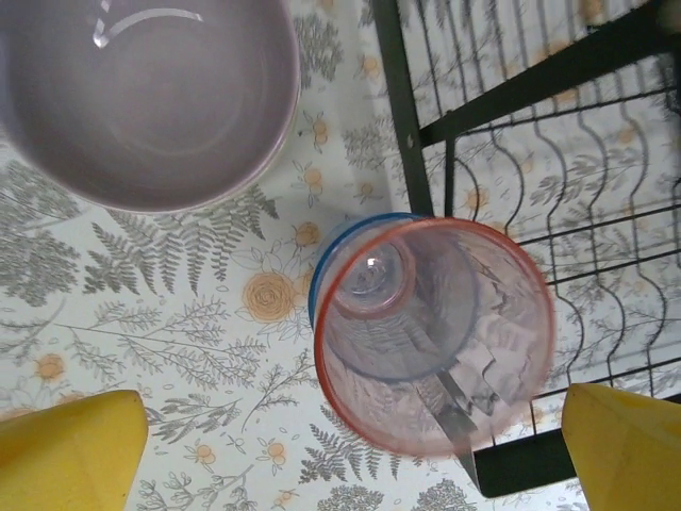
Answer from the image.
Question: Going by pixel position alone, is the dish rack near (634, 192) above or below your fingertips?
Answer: Above.

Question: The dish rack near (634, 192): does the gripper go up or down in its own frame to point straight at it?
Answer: Down.

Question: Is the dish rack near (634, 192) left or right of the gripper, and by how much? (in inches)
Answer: Right 9.6 inches.

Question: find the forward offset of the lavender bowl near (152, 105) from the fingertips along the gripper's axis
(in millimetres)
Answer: Roughly 233 millimetres.

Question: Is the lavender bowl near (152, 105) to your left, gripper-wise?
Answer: Yes.

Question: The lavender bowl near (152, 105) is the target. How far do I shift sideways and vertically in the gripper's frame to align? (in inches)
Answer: Left 5.4 inches, up 1.6 inches.

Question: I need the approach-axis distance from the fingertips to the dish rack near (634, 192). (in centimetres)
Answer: Roughly 26.8 centimetres.

